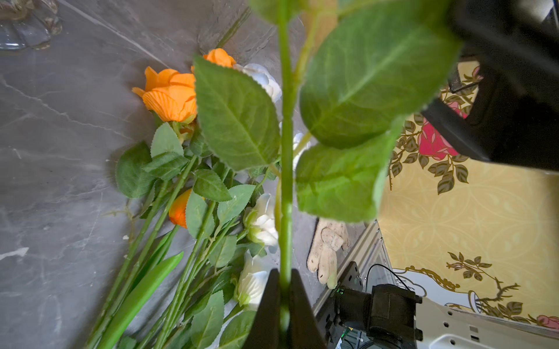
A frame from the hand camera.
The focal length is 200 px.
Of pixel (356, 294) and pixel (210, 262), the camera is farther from pixel (356, 294).
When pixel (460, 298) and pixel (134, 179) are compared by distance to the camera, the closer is pixel (134, 179).
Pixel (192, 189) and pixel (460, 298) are 75.5 cm apart.
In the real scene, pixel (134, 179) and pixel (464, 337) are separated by 45.6 cm, point to point.
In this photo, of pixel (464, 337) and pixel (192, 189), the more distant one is pixel (464, 337).
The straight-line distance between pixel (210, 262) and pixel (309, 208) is 21.1 cm.
